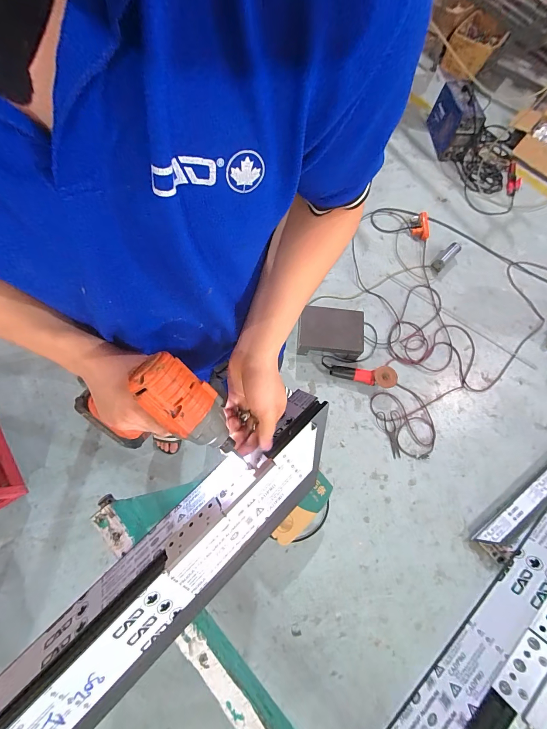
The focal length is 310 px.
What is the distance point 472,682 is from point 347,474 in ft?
3.14

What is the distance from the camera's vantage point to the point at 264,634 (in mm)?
1131

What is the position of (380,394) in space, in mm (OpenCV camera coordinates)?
(492, 140, 1411)

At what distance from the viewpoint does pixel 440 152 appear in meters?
1.86

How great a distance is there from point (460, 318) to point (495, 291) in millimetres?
306

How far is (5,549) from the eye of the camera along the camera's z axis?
117.8cm

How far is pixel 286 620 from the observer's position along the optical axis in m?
1.13

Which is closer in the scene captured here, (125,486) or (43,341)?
(43,341)

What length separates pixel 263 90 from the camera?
172mm

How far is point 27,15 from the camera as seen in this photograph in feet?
0.51

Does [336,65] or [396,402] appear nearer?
[336,65]

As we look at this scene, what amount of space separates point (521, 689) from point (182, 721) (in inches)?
46.29

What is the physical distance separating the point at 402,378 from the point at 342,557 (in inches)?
31.76

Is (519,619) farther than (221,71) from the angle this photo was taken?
Yes

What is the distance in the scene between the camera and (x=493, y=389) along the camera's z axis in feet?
4.75

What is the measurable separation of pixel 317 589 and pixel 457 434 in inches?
34.90

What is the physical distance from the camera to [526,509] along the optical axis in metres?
1.23

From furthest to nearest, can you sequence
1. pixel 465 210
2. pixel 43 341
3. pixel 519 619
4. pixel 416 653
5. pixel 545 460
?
1. pixel 465 210
2. pixel 545 460
3. pixel 416 653
4. pixel 519 619
5. pixel 43 341

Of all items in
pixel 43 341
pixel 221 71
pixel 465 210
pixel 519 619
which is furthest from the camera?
pixel 465 210

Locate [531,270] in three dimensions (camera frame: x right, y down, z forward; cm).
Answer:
(141.0, -51.4, 167.0)

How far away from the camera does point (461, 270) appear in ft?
5.45

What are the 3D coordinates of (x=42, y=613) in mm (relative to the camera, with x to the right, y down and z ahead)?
(-829, 894, 1097)

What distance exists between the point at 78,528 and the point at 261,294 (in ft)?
4.34
